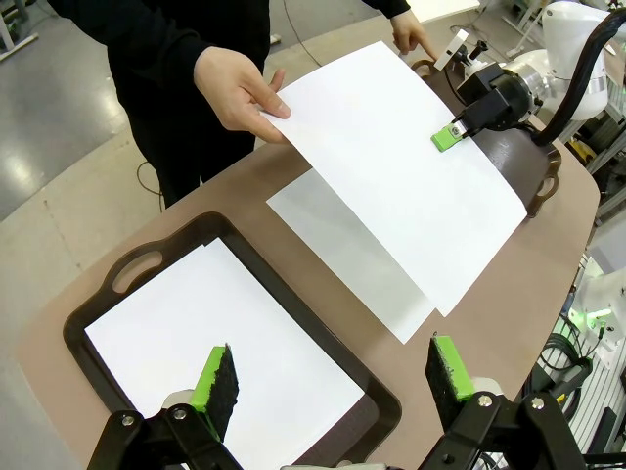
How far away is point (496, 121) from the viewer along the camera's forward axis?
36.4cm

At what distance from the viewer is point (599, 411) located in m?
0.664

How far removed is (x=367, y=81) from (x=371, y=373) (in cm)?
36.7

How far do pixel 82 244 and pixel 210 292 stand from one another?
4.073ft

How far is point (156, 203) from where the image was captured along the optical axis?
4.753 feet

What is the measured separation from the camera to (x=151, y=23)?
0.338 m

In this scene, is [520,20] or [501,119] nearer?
[501,119]

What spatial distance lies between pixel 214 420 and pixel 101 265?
0.442m

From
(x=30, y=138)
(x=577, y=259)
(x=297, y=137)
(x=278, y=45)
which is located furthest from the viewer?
(x=278, y=45)

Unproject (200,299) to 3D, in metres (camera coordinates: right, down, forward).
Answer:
(-0.161, 0.062, 0.457)

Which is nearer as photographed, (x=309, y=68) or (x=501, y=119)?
(x=501, y=119)

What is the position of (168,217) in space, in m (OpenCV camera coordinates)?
(-0.223, -0.053, 0.491)

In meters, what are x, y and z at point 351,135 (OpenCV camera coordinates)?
(0.035, -0.124, 0.358)

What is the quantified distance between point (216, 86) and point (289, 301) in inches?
11.21

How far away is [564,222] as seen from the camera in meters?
0.655

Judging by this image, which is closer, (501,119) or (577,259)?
(501,119)

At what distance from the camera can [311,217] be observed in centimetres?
53.7

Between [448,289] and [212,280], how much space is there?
1.004ft

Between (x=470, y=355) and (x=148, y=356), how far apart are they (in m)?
0.472

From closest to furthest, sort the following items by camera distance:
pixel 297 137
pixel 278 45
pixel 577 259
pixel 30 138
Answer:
pixel 297 137 → pixel 577 259 → pixel 30 138 → pixel 278 45

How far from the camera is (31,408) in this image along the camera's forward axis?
1020mm

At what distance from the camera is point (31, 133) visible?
1453mm

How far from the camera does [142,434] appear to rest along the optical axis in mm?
85
